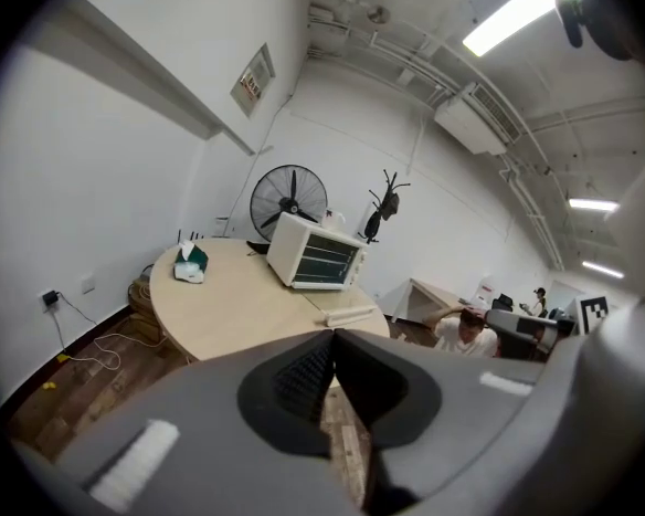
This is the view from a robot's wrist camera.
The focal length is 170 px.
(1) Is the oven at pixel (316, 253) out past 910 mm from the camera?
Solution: No.
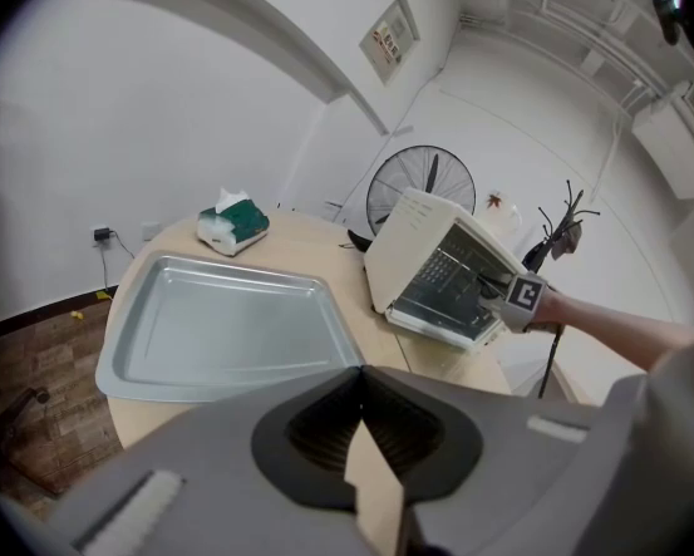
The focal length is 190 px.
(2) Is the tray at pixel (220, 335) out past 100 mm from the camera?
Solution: Yes.
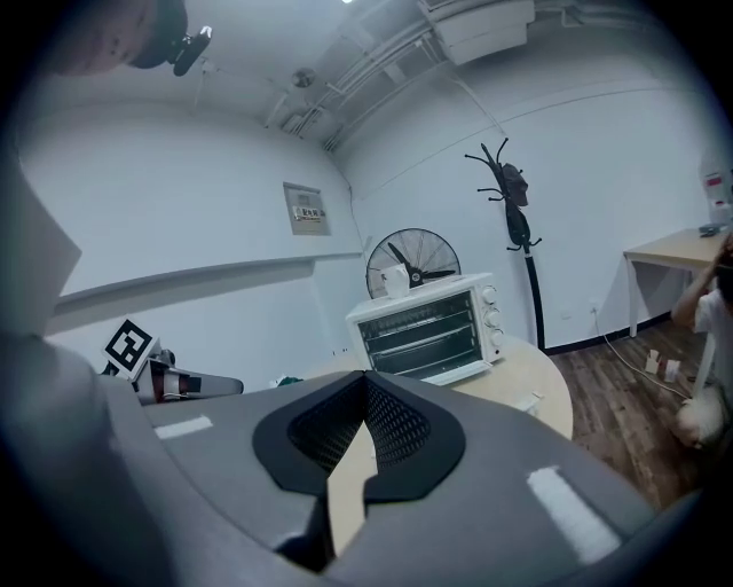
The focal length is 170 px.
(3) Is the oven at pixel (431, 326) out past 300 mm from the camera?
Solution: Yes.
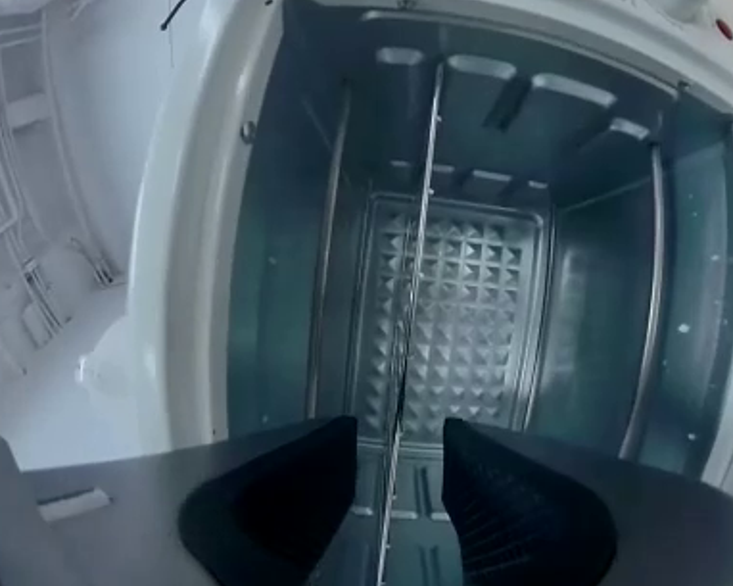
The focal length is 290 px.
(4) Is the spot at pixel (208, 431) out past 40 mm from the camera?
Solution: Yes.
